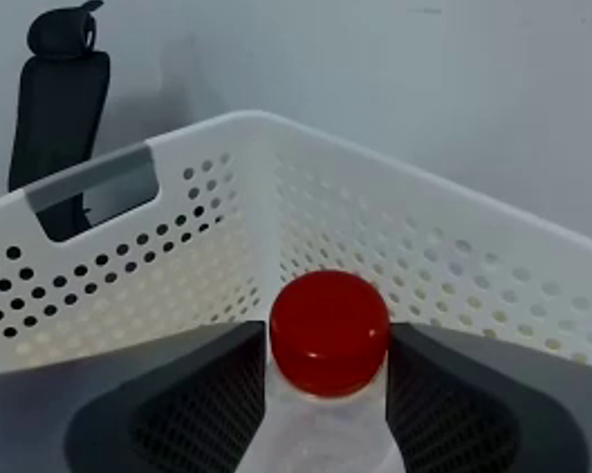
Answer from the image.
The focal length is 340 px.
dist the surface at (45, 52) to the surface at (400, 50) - 1.021 m
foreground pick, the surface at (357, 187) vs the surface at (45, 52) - the surface at (357, 187)
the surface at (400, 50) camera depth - 0.570 m
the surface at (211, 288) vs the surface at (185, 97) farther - the surface at (185, 97)
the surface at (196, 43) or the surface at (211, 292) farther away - the surface at (196, 43)
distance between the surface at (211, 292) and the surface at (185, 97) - 1.199 m
